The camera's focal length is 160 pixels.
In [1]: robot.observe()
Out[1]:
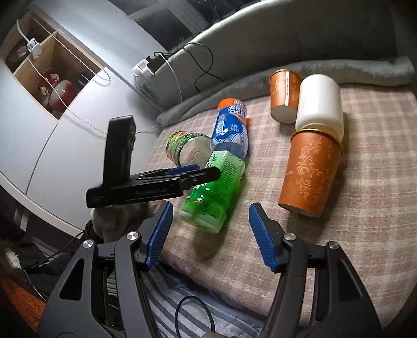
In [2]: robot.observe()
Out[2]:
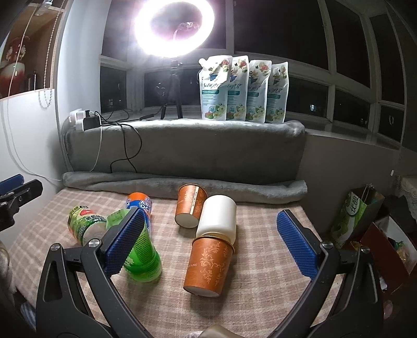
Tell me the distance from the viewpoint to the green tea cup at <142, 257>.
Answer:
The camera is 0.185 meters from the green tea cup at <142, 257>.
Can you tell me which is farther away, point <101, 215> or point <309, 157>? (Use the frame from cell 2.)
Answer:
Point <309, 157>, by depth.
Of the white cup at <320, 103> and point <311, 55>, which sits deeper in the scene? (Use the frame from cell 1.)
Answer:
It's point <311, 55>.
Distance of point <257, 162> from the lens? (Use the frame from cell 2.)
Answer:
I'd say 0.430 meters.
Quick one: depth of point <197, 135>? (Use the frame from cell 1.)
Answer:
The depth is 0.292 meters.
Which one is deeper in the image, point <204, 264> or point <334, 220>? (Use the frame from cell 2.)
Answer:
Probably point <334, 220>.
